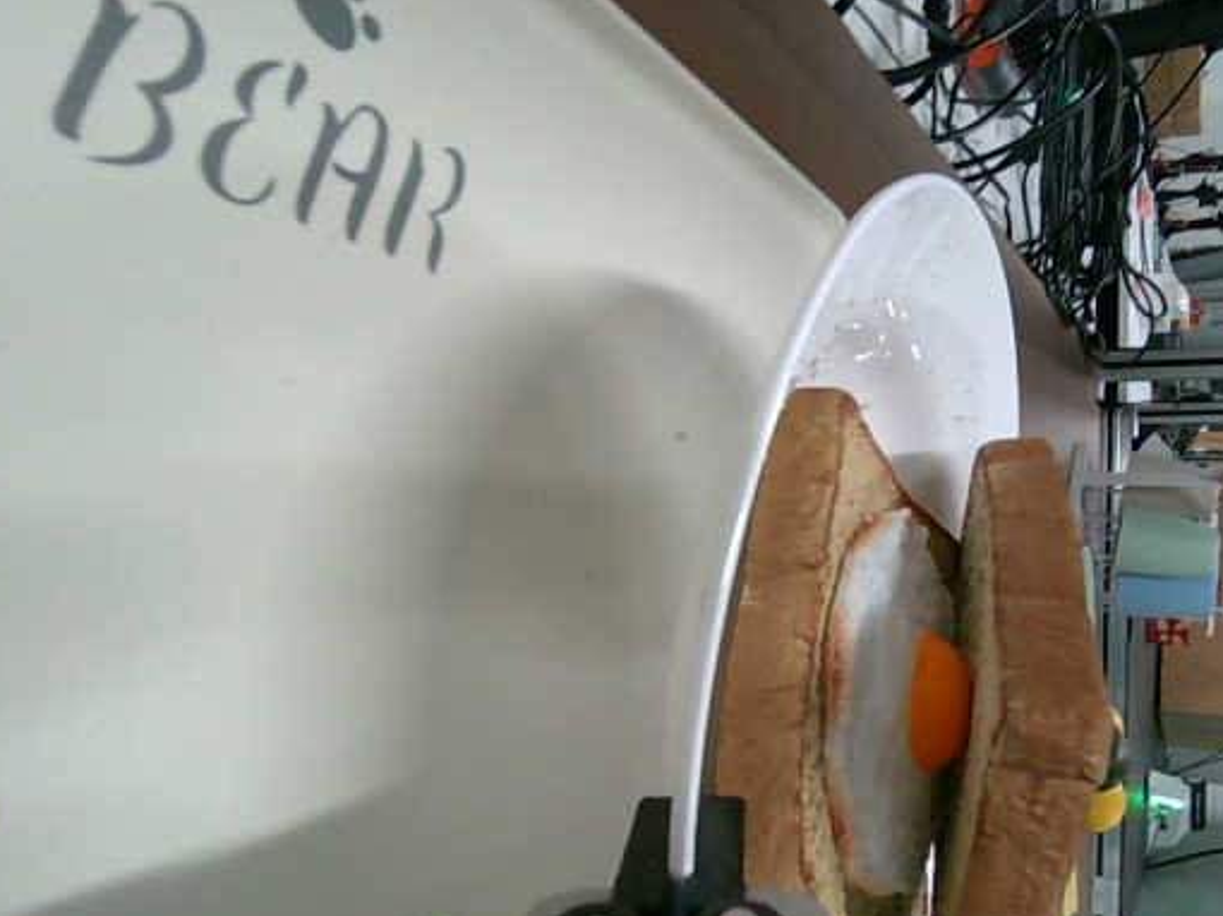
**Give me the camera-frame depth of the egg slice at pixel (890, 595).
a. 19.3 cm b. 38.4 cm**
a

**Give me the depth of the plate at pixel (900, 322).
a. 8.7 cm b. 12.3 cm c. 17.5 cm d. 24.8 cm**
d

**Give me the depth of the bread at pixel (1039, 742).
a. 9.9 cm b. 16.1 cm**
b

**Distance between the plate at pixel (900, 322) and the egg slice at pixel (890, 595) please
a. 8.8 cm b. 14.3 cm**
a

